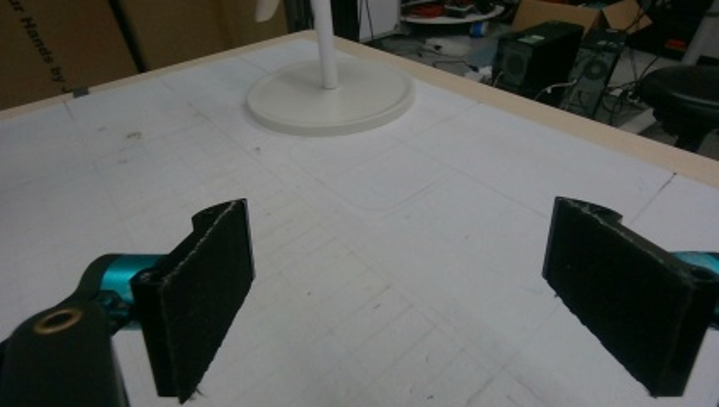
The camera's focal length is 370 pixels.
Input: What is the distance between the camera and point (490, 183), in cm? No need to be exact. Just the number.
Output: 31
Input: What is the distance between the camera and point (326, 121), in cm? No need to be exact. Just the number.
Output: 40
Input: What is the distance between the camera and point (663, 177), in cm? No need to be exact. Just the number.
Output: 31
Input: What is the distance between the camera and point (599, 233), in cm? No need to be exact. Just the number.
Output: 8
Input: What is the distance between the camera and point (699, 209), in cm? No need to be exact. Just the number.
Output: 28
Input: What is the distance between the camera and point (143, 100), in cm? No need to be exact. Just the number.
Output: 49
